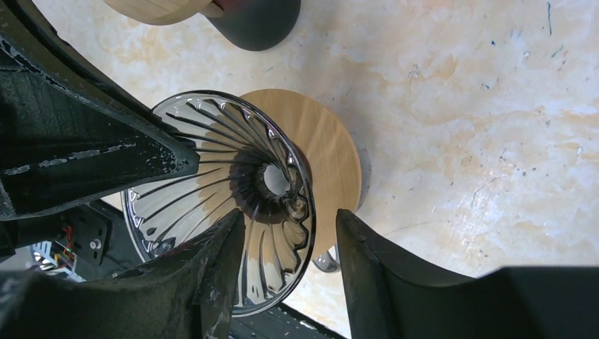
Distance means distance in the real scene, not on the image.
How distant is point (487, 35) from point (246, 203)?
23.4cm

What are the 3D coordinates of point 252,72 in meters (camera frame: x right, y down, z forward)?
(-0.049, -0.103, 0.318)

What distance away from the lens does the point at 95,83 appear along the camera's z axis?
5.34 inches

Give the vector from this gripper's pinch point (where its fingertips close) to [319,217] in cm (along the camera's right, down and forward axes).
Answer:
(1.7, 1.0, 4.9)

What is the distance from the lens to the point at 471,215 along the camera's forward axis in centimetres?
26.4

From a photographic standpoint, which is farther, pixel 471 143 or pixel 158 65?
pixel 158 65

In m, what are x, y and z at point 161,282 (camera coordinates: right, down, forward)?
(-0.028, 0.023, 0.062)

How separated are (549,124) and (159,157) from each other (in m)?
0.283

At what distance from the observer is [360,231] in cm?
10.9

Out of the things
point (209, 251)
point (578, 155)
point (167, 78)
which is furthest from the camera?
point (167, 78)

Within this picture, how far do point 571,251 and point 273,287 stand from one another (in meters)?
0.250

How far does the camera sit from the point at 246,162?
0.202 meters

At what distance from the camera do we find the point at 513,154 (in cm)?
24.9

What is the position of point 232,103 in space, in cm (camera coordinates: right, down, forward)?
(-3.4, -3.4, 15.4)

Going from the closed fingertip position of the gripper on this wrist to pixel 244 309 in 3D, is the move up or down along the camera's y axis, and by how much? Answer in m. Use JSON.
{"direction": "down", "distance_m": 0.045}

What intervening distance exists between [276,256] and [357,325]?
7.1 centimetres

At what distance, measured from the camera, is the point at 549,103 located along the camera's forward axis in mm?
237

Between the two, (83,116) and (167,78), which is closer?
(83,116)

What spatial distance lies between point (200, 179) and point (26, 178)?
8.4 cm

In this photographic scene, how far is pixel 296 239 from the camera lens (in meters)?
0.155

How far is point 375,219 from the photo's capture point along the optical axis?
0.960ft

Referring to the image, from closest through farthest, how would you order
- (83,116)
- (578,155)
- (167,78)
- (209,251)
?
1. (209,251)
2. (83,116)
3. (578,155)
4. (167,78)

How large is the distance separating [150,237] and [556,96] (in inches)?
12.04

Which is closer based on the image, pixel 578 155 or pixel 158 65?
pixel 578 155

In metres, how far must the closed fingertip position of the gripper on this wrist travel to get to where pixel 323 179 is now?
0.051

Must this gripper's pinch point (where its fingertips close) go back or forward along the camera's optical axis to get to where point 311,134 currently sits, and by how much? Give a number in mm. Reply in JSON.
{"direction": "forward", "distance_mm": 44}

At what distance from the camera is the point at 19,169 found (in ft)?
0.385
